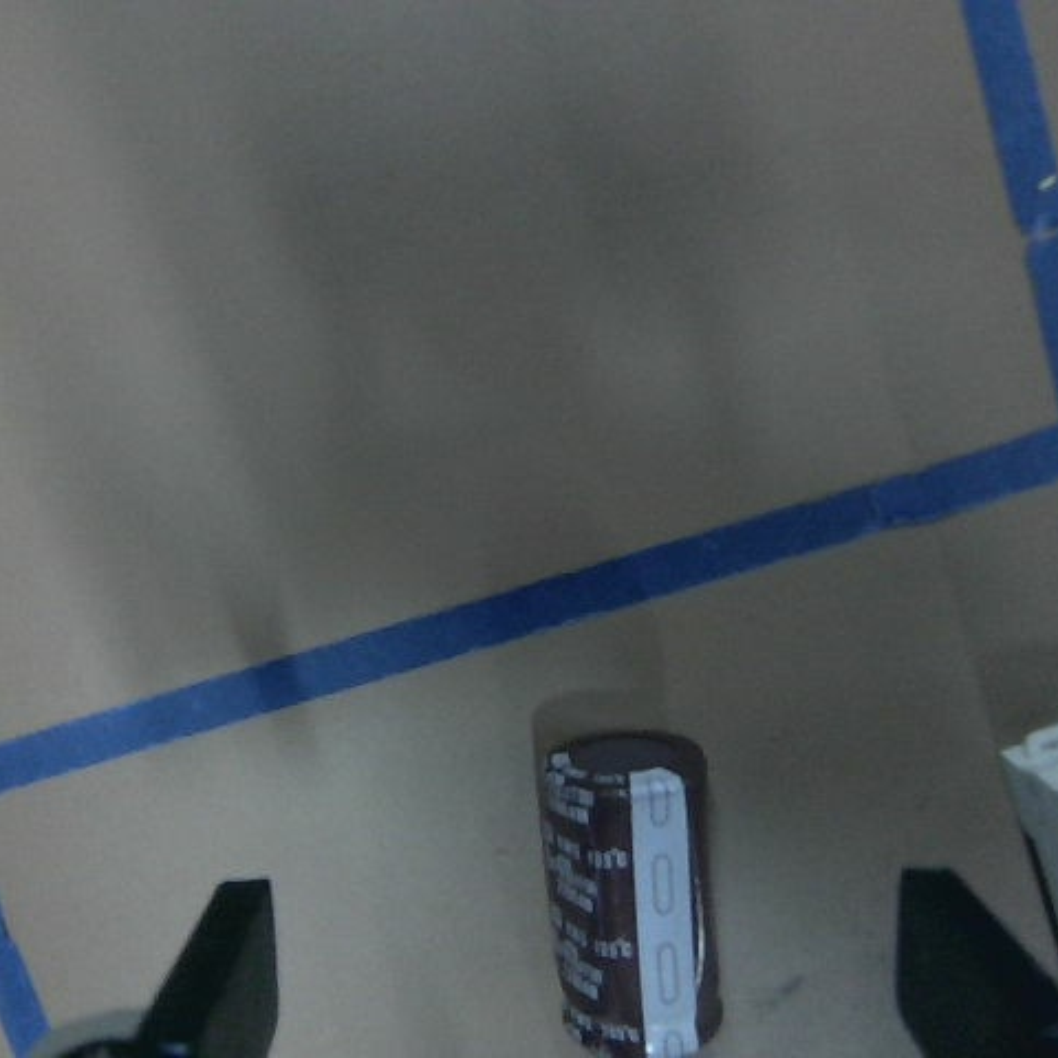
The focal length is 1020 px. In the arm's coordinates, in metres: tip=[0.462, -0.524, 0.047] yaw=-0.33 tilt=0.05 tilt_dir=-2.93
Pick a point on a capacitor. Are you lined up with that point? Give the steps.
Capacitor: pixel (620, 792)
Spot straight below the gripper: (570, 823)
Offset right in the picture ≈ 0.009 m
Offset up in the picture ≈ 0.007 m
Picture right, in the arm's axes = (cos(yaw), sin(yaw)) = (cos(-0.33), sin(-0.33)) = (0.946, -0.324)
Picture up, in the arm's axes = (-sin(yaw), cos(yaw)) = (0.324, 0.946)
Move = offset right · picture right + offset up · picture up = 0.009 · (0.946, -0.324) + 0.007 · (0.324, 0.946) = (0.011, 0.004) m
Goal = tip + move = (0.462, -0.524) + (0.011, 0.004) = (0.473, -0.520) m
Distance to move = √(0.011² + 0.004²) = 0.012 m
Lined up (within 0.02 m)? 0.012 < 0.02, so yes
